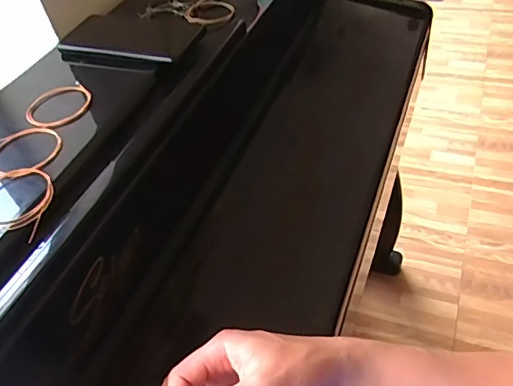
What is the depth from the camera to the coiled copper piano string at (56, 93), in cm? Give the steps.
Opposite edges: (25, 118), (91, 93)
True size across the line of sight ≈ 7.0 cm
Size in the image = sqrt((91 - 25)^2 + (118 - 93)^2) = 71 px
Focal length ≈ 470 px
Depth = focal length * true size / size in the image = 470 * 7.0 / 71 = 46.3 cm
